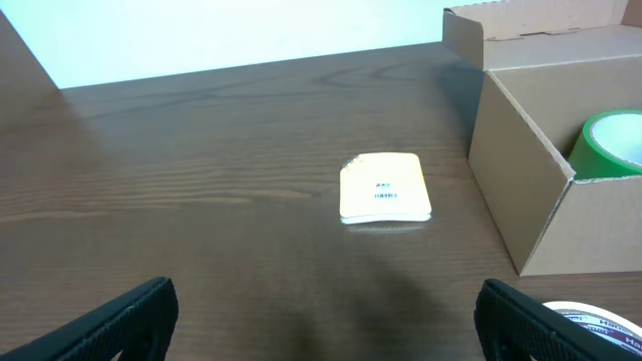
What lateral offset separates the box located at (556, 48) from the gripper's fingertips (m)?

right 0.220 m

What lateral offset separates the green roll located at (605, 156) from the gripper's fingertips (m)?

right 0.216 m

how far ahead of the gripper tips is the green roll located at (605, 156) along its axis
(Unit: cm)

15.9 cm

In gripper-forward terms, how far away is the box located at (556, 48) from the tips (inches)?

10.2 in

